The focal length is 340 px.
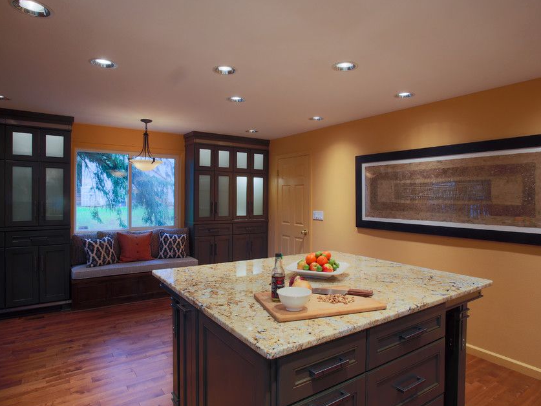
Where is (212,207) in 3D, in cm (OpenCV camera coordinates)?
(-90, 7, 540)

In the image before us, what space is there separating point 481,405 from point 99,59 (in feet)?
12.0

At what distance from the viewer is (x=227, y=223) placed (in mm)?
5545

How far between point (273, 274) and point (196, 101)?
8.00 feet

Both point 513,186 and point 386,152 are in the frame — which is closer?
point 513,186

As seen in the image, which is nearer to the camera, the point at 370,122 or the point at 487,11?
the point at 487,11

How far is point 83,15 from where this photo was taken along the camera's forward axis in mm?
1856

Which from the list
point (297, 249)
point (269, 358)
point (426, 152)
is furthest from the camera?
point (297, 249)

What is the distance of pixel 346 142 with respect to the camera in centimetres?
447

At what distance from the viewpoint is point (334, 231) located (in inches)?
184

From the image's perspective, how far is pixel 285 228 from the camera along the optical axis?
5.56 meters

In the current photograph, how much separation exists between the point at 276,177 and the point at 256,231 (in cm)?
98

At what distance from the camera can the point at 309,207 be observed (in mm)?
5058

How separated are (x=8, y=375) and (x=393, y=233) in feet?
12.5

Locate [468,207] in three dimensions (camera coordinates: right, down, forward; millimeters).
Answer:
(1840, 45, 3152)

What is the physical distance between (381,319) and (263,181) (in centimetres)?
459

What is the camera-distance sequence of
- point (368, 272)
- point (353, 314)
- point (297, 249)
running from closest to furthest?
point (353, 314), point (368, 272), point (297, 249)

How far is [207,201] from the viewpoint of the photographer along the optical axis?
539cm

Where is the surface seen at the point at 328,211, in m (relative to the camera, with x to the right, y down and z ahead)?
(0.81, 0.12, 4.76)

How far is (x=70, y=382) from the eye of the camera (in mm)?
2684

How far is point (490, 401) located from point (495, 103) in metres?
2.41

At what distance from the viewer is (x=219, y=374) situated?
61.3 inches

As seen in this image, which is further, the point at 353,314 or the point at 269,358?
the point at 353,314
